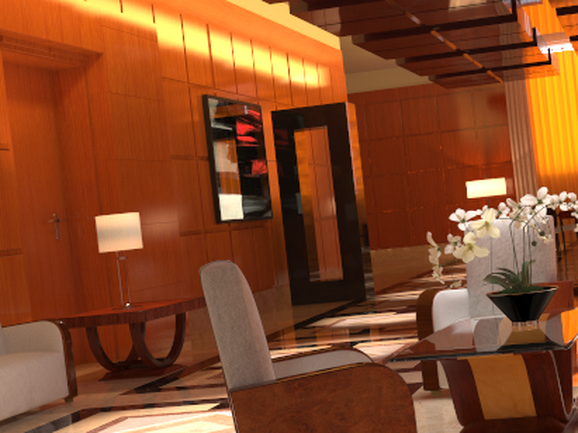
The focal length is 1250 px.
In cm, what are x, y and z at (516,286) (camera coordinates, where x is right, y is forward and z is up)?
(102, 550, -31)

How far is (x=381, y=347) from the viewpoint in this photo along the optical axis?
9839 millimetres

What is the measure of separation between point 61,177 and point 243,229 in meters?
3.91

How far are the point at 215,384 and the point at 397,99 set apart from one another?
19087 millimetres

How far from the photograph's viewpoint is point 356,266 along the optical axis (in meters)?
15.7

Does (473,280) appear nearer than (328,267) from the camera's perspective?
Yes

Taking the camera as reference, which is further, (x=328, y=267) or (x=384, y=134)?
(x=384, y=134)

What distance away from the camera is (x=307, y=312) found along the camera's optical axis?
14.5 m

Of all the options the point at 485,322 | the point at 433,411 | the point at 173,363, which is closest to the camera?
the point at 485,322

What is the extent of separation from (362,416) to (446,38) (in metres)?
13.2

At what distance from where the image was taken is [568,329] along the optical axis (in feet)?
17.1

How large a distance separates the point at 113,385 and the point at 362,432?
5724 mm

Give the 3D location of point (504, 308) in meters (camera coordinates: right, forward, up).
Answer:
(0.97, 5.55, -0.41)

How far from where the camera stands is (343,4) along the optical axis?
43.5 feet

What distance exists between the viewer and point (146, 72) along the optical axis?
1220 centimetres

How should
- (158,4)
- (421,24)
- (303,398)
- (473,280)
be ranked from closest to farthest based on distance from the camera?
(303,398)
(473,280)
(158,4)
(421,24)

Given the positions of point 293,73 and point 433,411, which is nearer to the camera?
point 433,411

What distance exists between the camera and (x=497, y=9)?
14.4 meters

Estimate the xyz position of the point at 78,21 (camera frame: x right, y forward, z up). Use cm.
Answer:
(-178, 1085, 165)

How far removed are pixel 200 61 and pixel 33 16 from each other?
4.18 m

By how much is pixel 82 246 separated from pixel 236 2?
5.47 m

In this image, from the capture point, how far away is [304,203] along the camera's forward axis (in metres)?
16.0

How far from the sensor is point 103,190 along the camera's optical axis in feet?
37.2
